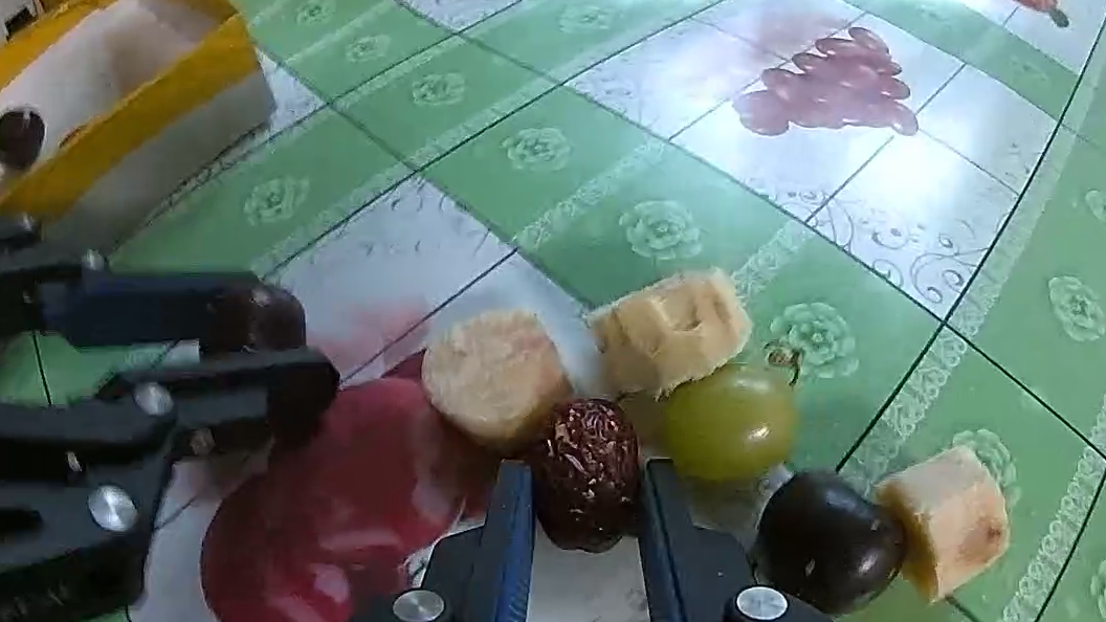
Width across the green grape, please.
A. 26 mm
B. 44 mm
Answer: A
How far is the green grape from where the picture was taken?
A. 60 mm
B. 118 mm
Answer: B
